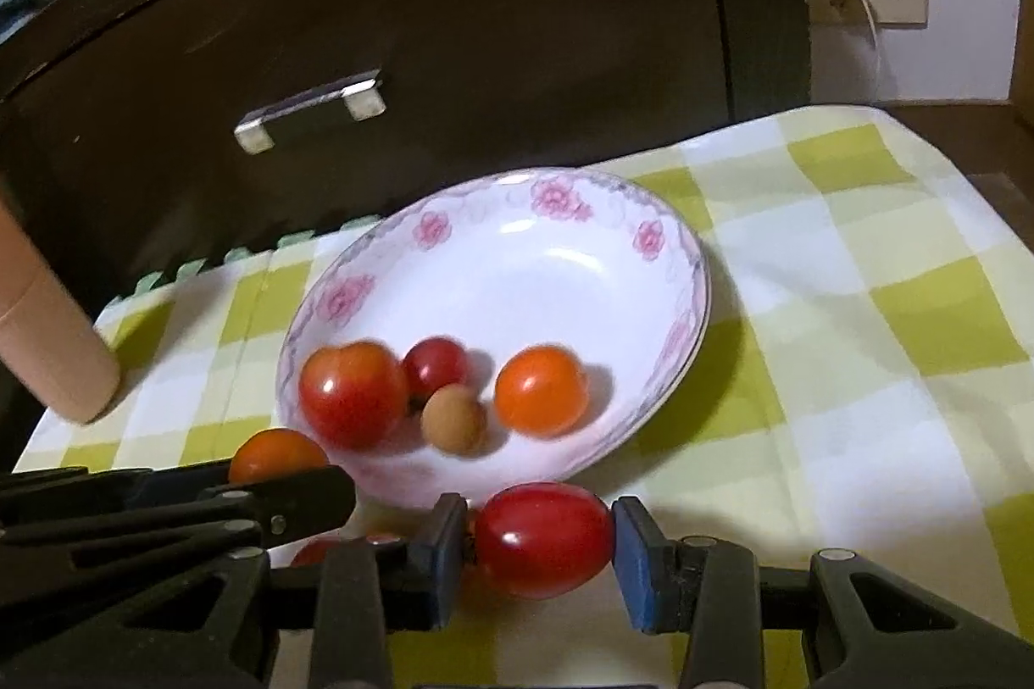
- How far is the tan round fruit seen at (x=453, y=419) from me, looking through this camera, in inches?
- about 8.9 inches
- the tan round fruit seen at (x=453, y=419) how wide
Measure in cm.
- about 2.5 centimeters
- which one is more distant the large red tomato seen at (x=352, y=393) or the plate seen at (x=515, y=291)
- the plate
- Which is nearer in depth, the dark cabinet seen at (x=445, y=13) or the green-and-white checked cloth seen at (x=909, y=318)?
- the green-and-white checked cloth
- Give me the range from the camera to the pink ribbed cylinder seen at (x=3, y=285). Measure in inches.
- about 9.8 inches
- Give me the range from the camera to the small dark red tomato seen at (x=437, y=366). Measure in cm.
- about 24.5 centimeters
